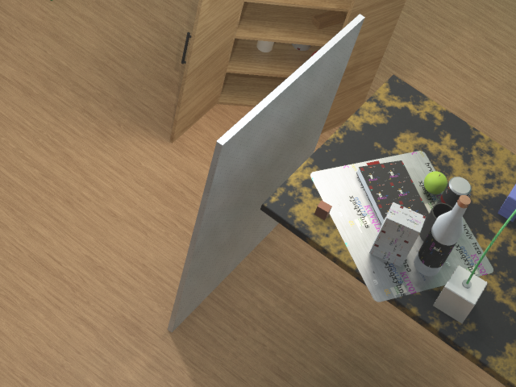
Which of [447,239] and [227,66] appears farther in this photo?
[227,66]

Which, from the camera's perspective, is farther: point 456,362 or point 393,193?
point 456,362

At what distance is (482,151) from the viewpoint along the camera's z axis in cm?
322.3

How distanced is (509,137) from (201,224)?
1931mm

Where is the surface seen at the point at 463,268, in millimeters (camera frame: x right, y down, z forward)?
(546, 200, 2805)

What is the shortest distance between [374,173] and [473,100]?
177.9 centimetres

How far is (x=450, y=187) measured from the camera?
9.658 feet

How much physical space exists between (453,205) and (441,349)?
1.026m

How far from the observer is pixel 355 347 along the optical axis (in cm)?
377.3

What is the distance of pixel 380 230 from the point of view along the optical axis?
9.231 feet

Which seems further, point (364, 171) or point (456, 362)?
point (456, 362)

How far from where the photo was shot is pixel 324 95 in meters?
3.460

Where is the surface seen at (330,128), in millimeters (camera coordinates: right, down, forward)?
(303, -270, 4381)

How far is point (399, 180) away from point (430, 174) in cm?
9.2

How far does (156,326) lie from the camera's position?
3.662 m

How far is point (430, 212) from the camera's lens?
114.12 inches

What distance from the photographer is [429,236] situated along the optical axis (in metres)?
2.805

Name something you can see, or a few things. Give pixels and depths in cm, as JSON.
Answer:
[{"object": "block", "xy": [322, 210], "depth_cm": 291.0}, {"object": "box", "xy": [397, 235], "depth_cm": 280.0}]
